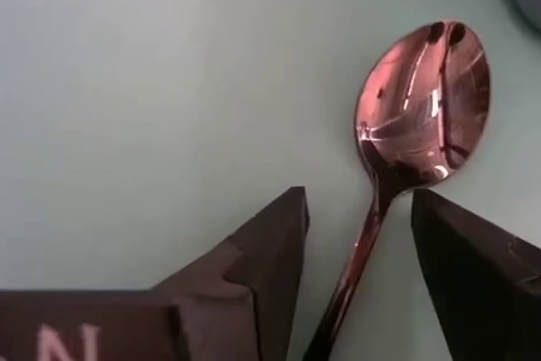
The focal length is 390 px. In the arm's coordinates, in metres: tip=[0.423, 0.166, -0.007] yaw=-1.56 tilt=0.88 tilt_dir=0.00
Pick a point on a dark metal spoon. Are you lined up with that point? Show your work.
Dark metal spoon: pixel (421, 103)
Going straight down, the gripper lands at: (367, 207)
Error right in the picture ≈ 0.015 m
Error up in the picture ≈ 0.027 m
Picture right, in the arm's axes = (cos(yaw), sin(yaw)) = (cos(-1.56), sin(-1.56)) = (0.011, -1.000)
Picture up, in the arm's axes = (-sin(yaw), cos(yaw)) = (1.000, 0.011)
Move = error right × picture right + error up × picture up = 0.015 × (0.011, -1.000) + 0.027 × (1.000, 0.011) = (0.027, -0.015) m
Goal = tip + move = (0.423, 0.166) + (0.027, -0.015) = (0.450, 0.151) m
Distance to move = √(0.027² + (-0.015)²) = 0.031 m
Lined up (within 0.02 m)? 0.031 ≥ 0.02, so no
